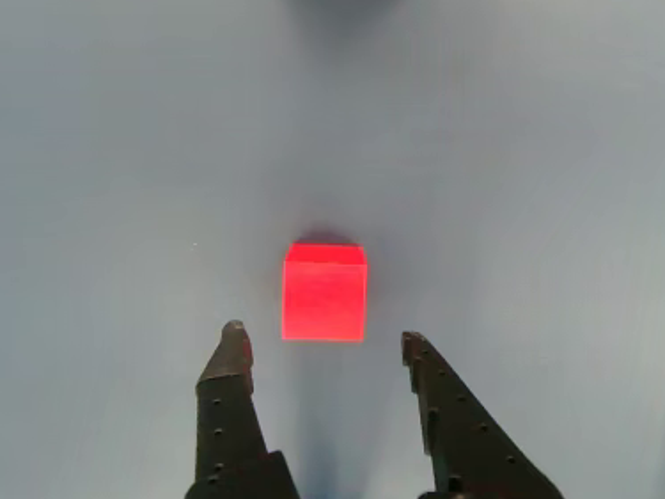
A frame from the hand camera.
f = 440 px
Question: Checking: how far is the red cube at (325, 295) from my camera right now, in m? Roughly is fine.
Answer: 0.17

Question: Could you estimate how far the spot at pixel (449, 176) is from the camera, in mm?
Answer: 187

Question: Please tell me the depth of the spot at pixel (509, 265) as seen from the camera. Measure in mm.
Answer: 191

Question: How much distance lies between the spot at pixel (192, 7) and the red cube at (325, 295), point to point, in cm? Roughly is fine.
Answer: 13

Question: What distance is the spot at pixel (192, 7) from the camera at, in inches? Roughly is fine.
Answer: 7

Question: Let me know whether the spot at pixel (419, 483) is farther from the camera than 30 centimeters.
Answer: Nope

